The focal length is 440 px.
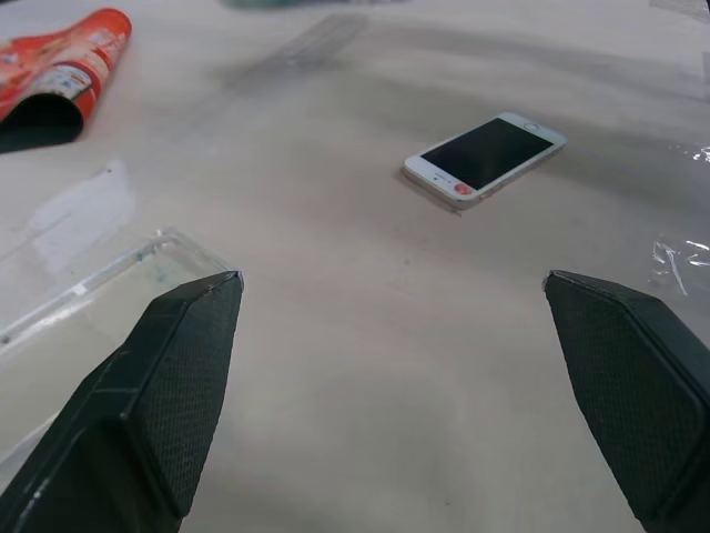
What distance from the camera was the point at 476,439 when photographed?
157 millimetres

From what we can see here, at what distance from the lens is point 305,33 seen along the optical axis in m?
0.444

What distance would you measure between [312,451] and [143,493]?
0.100m

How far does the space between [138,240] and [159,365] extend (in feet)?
0.630

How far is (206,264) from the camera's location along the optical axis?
0.219 metres

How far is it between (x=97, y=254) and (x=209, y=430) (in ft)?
0.602

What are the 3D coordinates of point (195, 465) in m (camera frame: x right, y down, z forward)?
(-0.026, 0.033, 0.071)

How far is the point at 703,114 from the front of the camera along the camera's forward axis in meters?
0.344

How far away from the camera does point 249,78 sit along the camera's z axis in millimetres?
372

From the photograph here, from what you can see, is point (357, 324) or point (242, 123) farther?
point (242, 123)

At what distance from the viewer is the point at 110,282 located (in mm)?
210

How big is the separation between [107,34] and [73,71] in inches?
3.95

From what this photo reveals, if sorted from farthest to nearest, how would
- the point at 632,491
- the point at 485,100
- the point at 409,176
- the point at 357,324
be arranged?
1. the point at 485,100
2. the point at 409,176
3. the point at 357,324
4. the point at 632,491

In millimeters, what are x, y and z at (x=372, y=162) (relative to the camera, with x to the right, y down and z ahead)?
(11, -69, 286)

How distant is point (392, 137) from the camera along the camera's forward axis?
309 mm

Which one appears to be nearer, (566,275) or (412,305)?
(566,275)

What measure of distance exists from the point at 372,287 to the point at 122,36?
1.226ft

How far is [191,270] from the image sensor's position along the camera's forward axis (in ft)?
0.709

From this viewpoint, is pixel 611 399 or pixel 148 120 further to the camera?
pixel 148 120

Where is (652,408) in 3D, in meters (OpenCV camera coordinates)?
(0.044, 0.021, 0.064)

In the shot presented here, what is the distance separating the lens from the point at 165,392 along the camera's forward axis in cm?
6.3

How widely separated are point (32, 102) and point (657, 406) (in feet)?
1.405

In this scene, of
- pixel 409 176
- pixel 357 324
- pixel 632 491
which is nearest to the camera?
pixel 632 491
